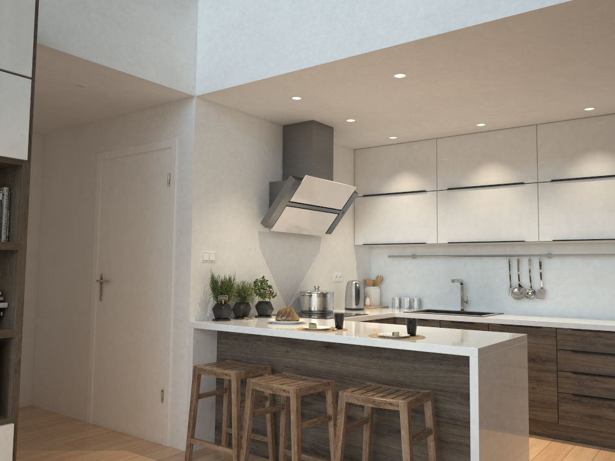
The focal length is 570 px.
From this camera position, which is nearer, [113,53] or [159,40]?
[113,53]

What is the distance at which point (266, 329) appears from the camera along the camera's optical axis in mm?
3404

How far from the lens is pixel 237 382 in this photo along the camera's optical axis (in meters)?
3.33

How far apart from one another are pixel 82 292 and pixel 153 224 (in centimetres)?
101

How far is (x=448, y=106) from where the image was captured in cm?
409

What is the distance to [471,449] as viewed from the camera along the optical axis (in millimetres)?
2620

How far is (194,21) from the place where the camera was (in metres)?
3.94

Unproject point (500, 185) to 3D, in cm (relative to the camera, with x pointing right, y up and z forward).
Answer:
(160, 38, 469)

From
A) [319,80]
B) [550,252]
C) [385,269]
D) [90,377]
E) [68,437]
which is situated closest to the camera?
[319,80]

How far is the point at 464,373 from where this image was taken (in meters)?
2.89

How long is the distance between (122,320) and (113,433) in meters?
0.81

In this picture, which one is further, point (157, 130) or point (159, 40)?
point (157, 130)

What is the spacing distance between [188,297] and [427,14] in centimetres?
231

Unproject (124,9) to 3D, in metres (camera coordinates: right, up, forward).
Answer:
(-1.13, 1.36, 3.48)

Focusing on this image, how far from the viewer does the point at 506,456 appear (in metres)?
2.91

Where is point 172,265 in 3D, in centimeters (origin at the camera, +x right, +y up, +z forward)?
(-94, -24, 394)

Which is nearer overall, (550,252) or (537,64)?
(537,64)

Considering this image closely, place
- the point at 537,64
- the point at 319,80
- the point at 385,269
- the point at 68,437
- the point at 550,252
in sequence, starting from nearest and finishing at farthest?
the point at 537,64
the point at 319,80
the point at 68,437
the point at 550,252
the point at 385,269

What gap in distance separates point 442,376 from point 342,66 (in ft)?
6.02

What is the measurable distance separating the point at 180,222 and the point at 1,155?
4.97ft

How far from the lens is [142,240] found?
164 inches

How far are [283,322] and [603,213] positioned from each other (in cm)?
254

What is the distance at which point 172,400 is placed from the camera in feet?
12.7
